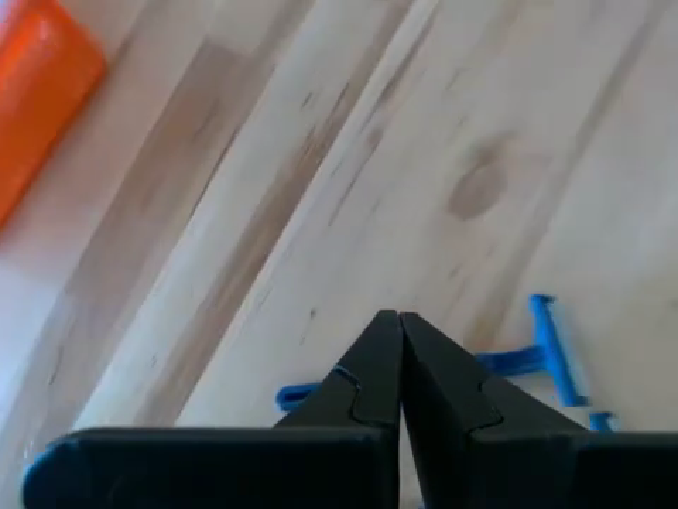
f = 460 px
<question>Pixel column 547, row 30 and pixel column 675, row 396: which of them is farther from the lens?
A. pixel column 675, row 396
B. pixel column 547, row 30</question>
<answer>B. pixel column 547, row 30</answer>
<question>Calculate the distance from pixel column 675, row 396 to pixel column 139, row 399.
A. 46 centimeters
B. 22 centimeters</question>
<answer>B. 22 centimeters</answer>
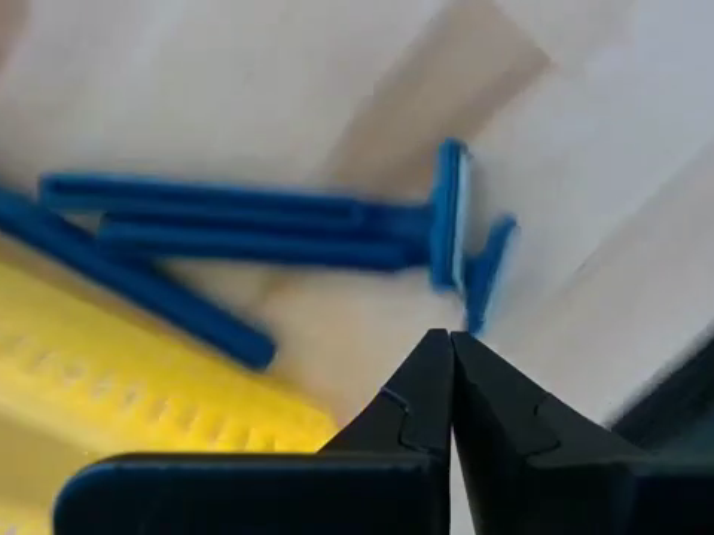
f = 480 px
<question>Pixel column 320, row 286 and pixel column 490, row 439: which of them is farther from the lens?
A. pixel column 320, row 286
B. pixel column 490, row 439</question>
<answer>A. pixel column 320, row 286</answer>
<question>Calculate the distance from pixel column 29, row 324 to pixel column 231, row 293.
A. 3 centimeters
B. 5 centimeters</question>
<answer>B. 5 centimeters</answer>
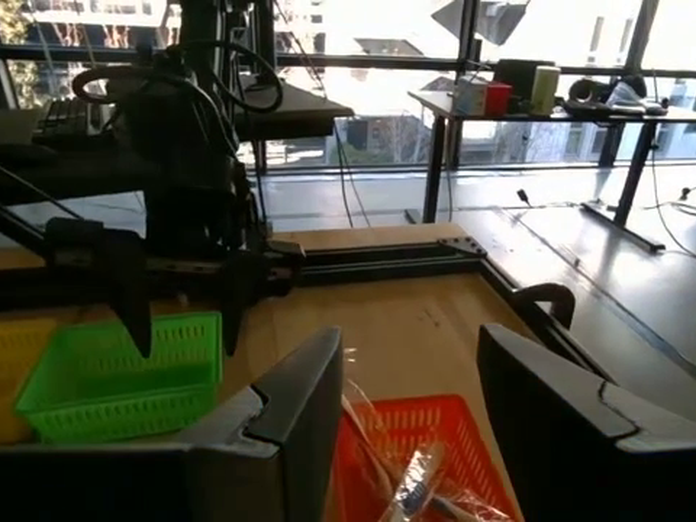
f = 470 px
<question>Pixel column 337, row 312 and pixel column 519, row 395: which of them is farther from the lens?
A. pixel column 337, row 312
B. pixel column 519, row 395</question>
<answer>A. pixel column 337, row 312</answer>
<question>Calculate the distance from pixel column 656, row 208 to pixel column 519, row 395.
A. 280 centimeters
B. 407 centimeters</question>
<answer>B. 407 centimeters</answer>
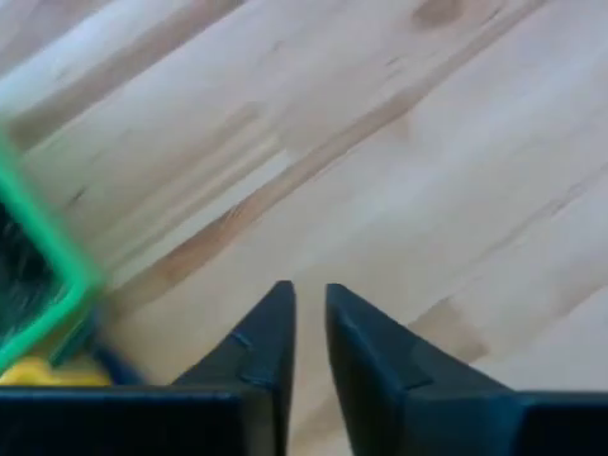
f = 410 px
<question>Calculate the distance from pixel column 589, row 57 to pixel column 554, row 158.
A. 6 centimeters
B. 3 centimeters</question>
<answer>A. 6 centimeters</answer>
